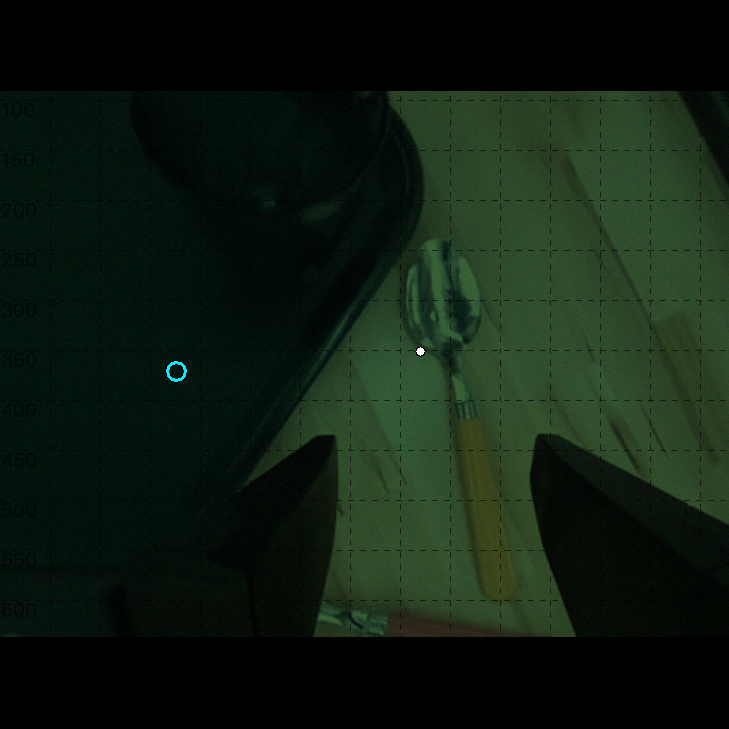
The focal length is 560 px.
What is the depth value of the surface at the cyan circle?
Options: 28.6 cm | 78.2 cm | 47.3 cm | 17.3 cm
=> 28.6 cm
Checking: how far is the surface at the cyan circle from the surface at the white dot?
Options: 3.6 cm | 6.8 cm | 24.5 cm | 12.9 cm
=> 12.9 cm
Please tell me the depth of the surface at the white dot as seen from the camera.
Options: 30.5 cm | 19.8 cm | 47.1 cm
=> 30.5 cm
